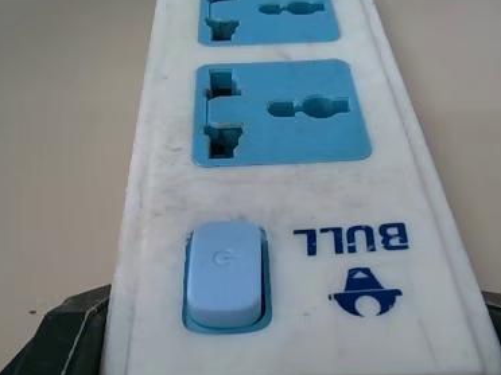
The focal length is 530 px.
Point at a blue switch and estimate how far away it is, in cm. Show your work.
Location: (224, 278)
Edges: (187, 274), (261, 274)
Apparent size = 261 - 187 = 74 px
True size ≈ 1.1 cm
Distance from the camera = focal length × true size / apparent size = 530 × 1.1 / 74 = 7.9 cm
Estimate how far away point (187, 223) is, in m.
0.09
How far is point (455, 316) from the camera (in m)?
0.07
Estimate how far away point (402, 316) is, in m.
0.07
